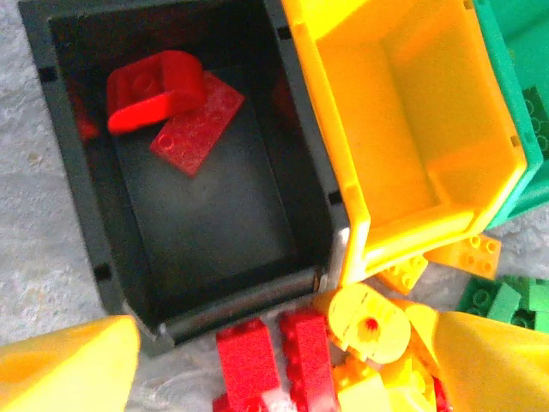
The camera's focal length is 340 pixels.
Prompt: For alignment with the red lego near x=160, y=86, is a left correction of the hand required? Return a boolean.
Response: True

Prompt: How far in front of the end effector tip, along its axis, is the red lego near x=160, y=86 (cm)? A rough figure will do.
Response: 14 centimeters.

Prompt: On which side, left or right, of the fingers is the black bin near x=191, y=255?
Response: Left.

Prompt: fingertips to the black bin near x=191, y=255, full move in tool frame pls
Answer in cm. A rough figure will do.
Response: 6 centimeters left, then 6 centimeters down, then 12 centimeters forward.

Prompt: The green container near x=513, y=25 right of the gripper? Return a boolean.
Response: True

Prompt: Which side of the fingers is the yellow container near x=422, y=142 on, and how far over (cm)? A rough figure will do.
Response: 11 centimeters right.

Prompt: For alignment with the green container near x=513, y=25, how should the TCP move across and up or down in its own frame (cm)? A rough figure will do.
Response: 20 centimeters right, then 9 centimeters up.

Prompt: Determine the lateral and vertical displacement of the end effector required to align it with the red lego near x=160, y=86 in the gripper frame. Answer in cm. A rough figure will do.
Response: 7 centimeters left, then 5 centimeters up.

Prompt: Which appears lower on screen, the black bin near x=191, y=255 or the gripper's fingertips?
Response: The gripper's fingertips.

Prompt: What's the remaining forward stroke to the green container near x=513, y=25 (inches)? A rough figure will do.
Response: 10 inches.

